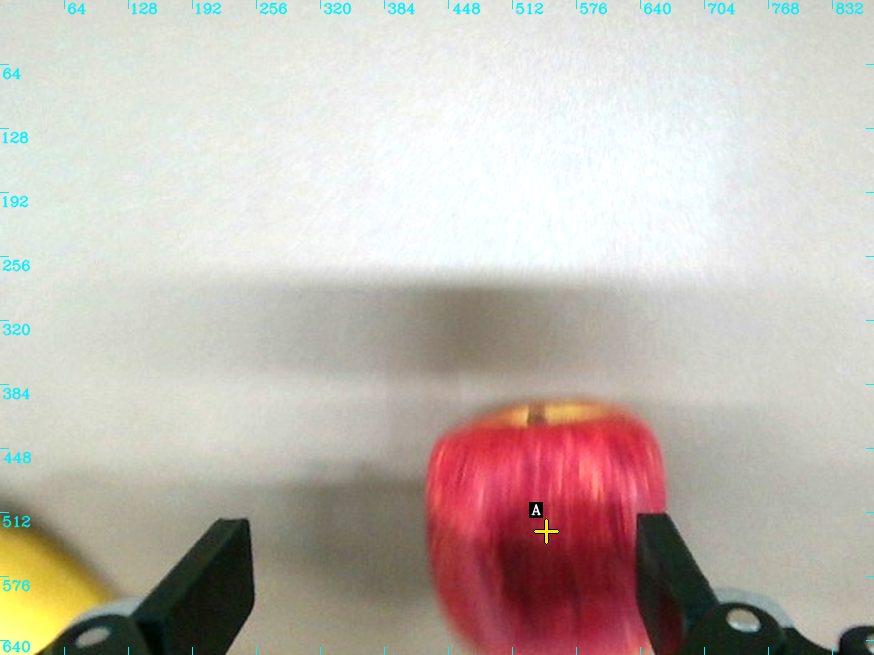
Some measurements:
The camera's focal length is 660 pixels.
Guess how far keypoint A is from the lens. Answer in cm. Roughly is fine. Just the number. 16
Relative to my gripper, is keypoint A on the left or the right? right
